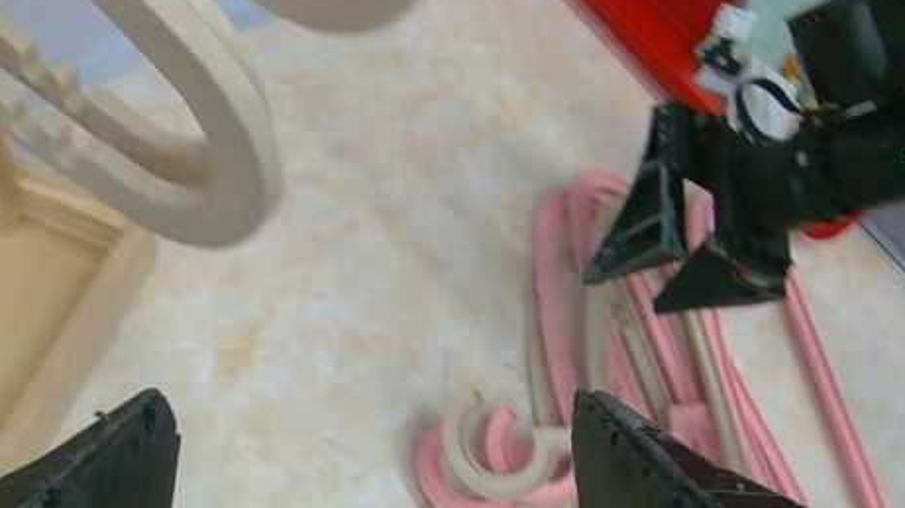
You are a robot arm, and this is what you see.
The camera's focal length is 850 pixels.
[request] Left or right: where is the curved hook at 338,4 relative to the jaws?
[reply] left
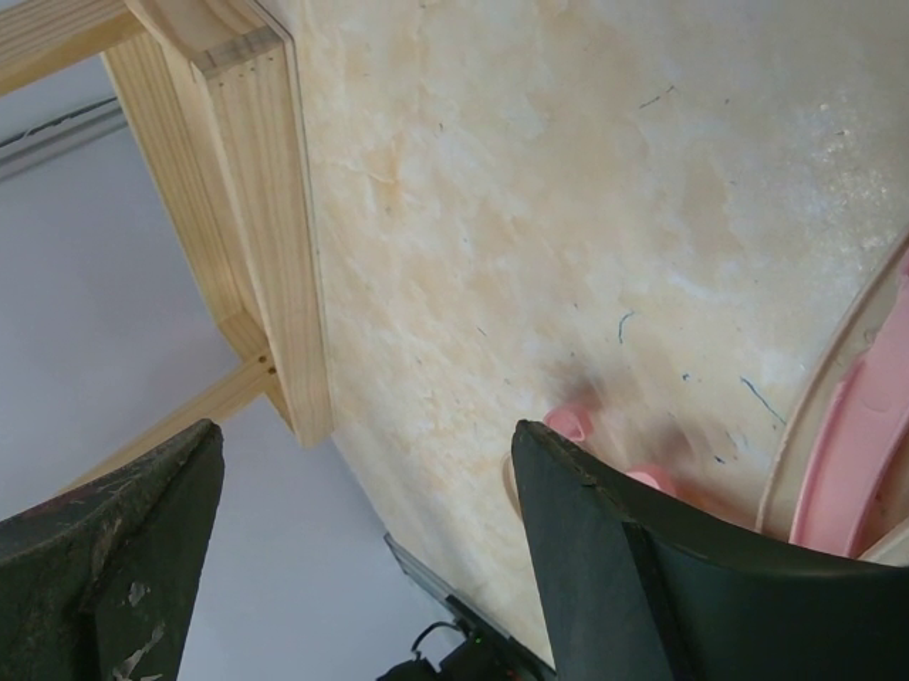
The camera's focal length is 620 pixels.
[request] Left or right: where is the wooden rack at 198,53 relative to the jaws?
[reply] left
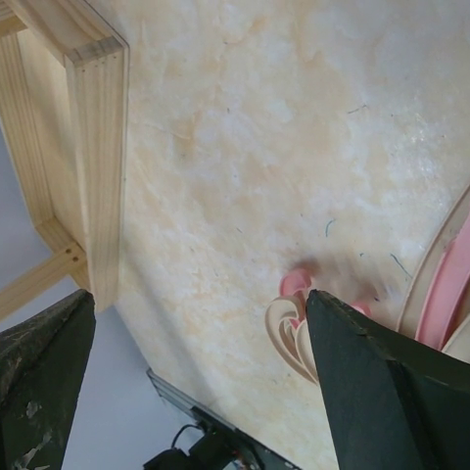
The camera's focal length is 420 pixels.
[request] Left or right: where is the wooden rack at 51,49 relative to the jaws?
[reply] left
